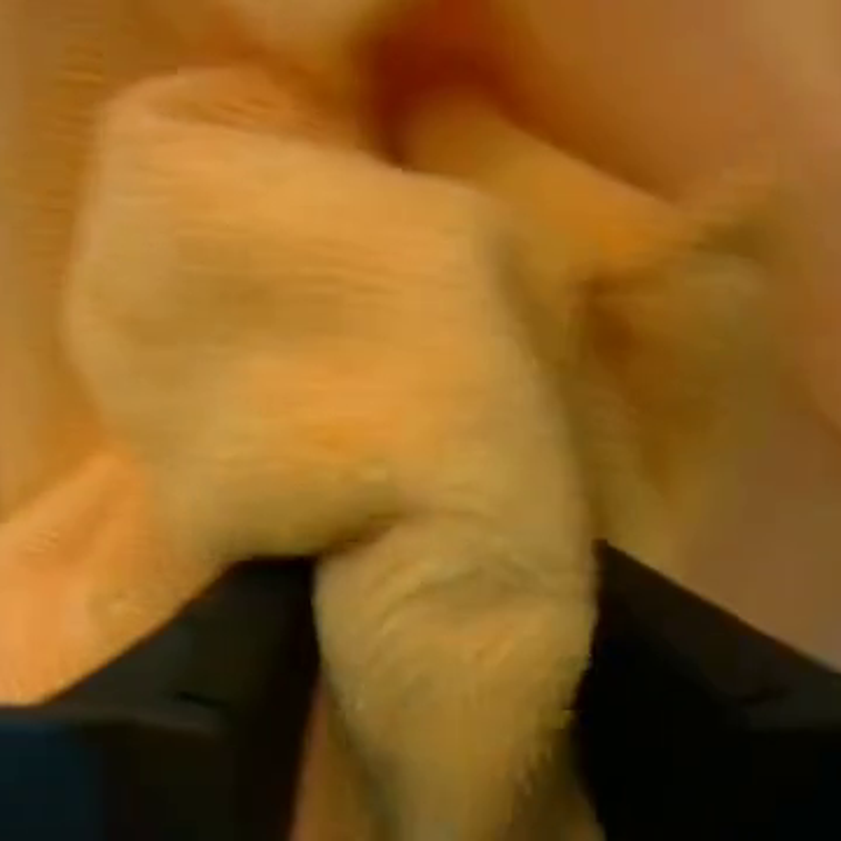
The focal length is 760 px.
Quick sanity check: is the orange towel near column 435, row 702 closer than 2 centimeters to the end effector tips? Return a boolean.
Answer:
False
